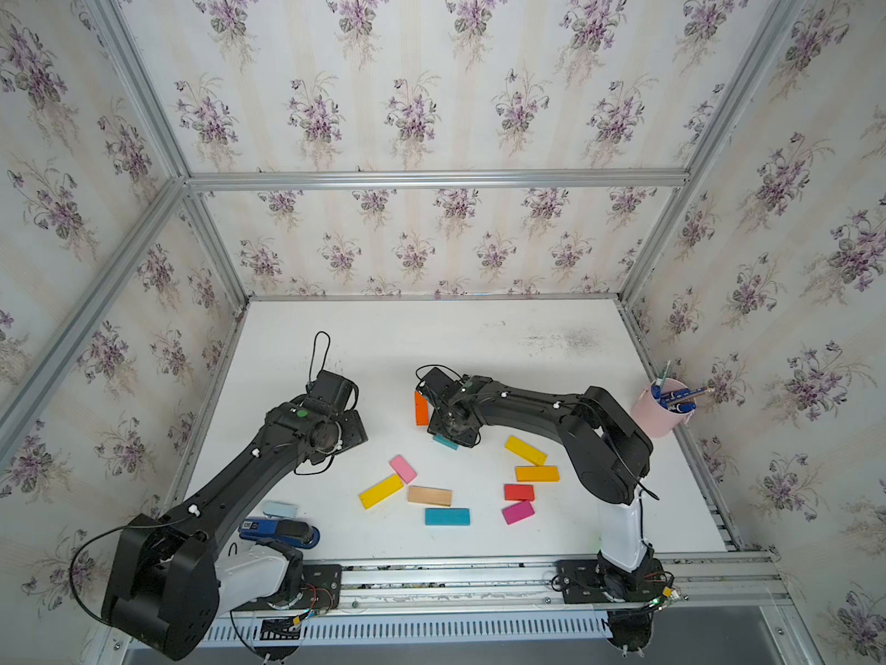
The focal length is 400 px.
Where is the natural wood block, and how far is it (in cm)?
(422, 495), 85.6 cm
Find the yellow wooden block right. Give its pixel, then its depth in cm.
(516, 446), 91.0 cm
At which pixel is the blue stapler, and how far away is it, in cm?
(307, 536), 79.9 cm
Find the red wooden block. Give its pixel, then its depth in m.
(524, 491), 0.855 m
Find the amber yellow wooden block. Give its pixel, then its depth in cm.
(522, 472), 88.8 cm
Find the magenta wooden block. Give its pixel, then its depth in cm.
(518, 511), 83.5 cm
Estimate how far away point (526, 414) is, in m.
0.59
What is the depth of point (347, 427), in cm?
75.9
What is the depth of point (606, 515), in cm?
58.7
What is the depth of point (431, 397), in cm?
77.2
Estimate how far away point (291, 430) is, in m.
0.57
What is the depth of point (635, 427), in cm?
53.9
